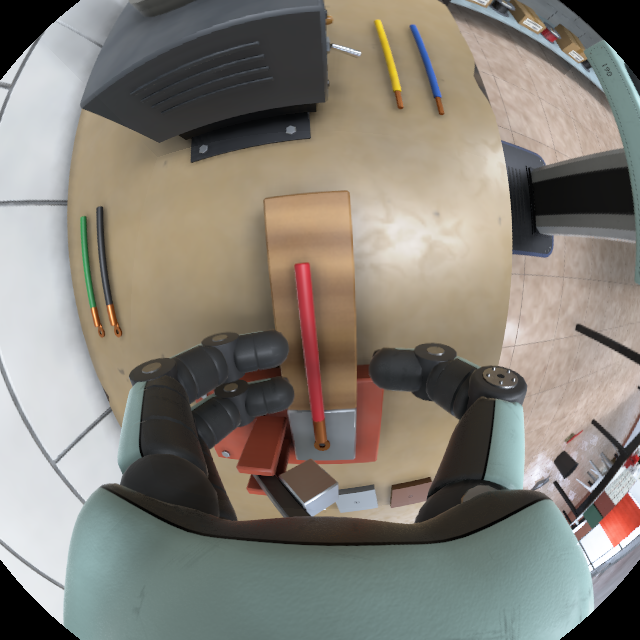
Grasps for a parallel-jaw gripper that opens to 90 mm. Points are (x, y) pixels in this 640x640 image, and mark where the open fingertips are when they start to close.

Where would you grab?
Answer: [[375, 58], [399, 60]]

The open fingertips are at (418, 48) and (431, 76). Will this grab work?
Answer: No

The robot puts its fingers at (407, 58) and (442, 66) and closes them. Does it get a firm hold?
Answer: Yes

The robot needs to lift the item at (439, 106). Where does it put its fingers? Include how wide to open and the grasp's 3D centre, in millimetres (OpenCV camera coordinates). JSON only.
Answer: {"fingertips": [[414, 62], [437, 67]], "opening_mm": 31, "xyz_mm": [131, -315, 154]}

